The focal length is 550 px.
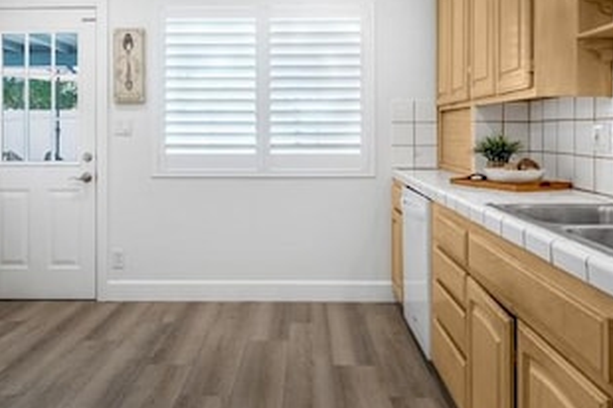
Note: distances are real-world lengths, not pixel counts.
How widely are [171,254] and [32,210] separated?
101 centimetres

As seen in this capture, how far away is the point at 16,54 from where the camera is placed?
3.71 m

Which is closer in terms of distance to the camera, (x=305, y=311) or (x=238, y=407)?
(x=238, y=407)

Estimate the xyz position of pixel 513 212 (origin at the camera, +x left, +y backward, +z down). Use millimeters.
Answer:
(-682, -1856, 18)

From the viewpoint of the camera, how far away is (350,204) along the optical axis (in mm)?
3846

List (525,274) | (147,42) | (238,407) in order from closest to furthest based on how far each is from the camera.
1. (525,274)
2. (238,407)
3. (147,42)

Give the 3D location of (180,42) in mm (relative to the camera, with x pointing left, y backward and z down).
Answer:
(882, -3688, -1134)

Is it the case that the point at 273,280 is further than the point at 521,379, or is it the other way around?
the point at 273,280

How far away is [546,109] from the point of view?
2938mm

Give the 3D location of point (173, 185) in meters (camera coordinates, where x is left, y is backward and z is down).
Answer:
(0.94, -3.84, -0.15)

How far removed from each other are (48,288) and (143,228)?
30.6 inches

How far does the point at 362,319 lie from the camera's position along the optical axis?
3555 mm

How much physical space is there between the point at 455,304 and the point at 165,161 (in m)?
2.30

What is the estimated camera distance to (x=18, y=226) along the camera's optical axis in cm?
385

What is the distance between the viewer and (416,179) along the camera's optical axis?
3016 mm

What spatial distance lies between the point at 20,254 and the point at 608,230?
364 cm

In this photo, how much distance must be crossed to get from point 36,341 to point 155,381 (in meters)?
0.95

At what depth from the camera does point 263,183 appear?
3.84m

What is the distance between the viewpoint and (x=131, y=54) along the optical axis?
3.68 metres

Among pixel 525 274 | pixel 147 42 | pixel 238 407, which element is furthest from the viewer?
pixel 147 42

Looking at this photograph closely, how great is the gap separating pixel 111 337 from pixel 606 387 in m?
2.75

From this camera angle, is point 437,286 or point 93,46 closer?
point 437,286

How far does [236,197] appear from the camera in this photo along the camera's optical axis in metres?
3.85
